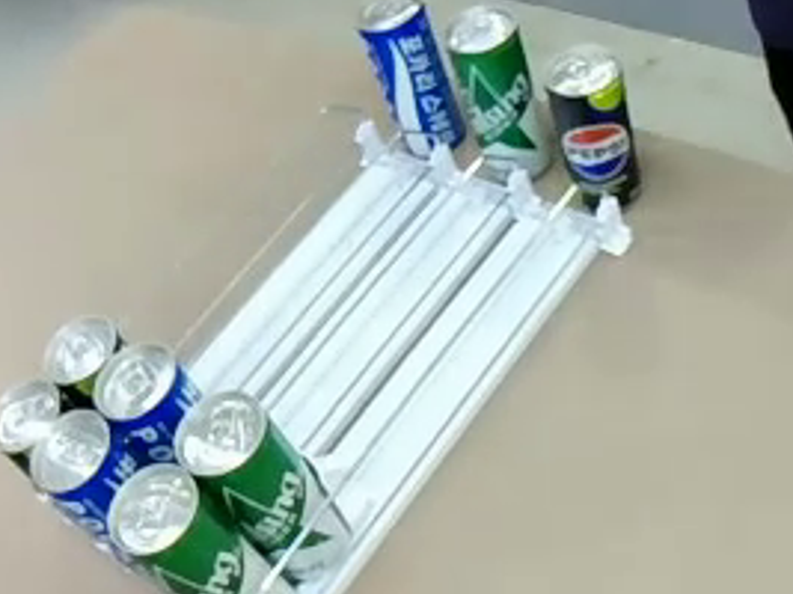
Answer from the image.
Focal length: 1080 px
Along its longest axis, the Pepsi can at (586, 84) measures 104mm.
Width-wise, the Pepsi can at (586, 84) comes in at 48mm.
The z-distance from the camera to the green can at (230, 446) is 531mm.
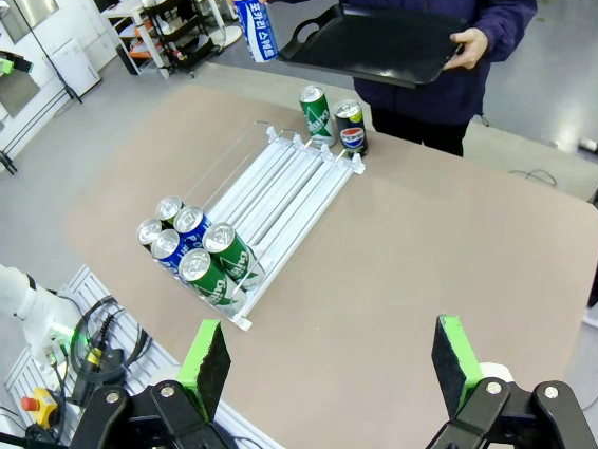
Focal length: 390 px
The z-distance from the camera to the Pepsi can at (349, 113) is 690mm.
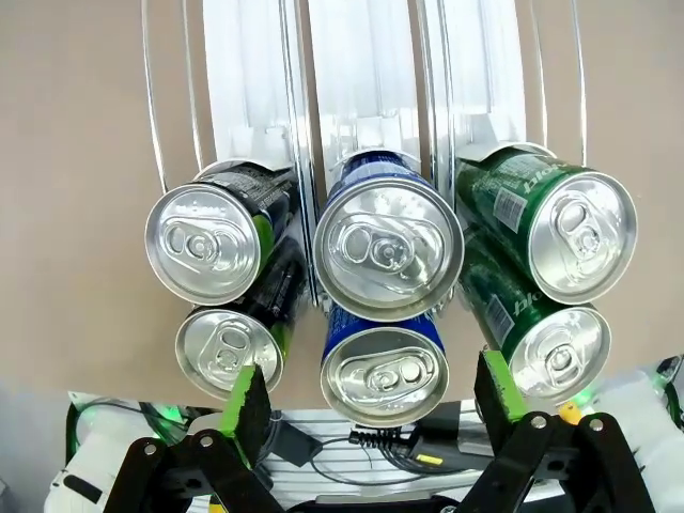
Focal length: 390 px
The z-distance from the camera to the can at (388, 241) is 129mm.
